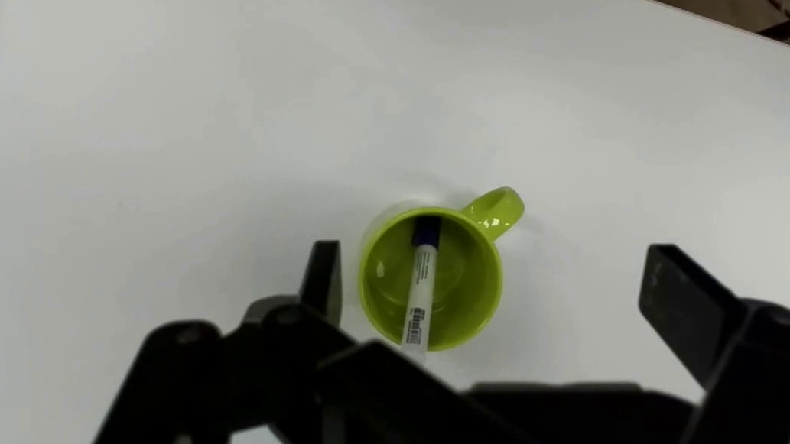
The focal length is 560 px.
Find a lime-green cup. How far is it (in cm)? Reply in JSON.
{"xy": [473, 227], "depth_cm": 33.3}
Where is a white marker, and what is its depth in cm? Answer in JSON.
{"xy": [425, 242], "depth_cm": 37.4}
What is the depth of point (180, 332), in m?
0.106
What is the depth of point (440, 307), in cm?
39.0
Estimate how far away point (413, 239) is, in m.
0.384
